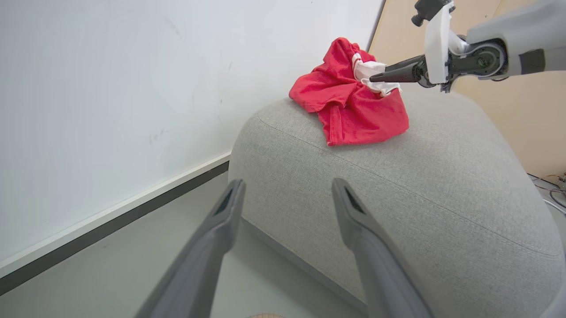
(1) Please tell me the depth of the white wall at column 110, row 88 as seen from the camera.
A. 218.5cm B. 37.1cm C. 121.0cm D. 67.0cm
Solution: B
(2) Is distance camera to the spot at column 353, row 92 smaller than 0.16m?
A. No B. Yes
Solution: A
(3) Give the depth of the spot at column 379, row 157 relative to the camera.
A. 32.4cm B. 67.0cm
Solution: A
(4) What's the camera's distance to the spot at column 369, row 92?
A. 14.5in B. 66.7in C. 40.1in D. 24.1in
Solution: A
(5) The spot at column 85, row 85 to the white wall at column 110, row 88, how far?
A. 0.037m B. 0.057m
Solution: A
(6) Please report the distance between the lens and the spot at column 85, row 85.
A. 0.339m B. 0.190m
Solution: A
